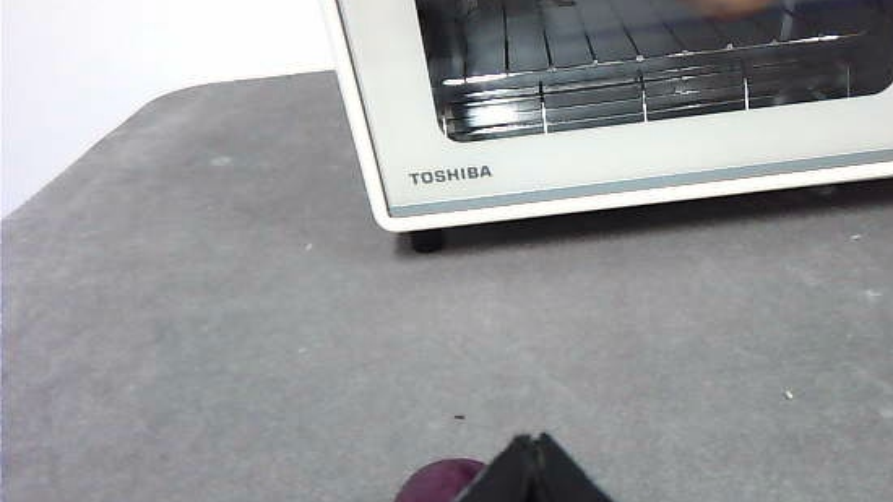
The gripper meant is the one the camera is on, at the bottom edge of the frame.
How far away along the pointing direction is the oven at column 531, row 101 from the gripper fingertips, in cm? 26.4
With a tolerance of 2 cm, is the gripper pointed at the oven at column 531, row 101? No.
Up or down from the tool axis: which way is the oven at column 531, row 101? up
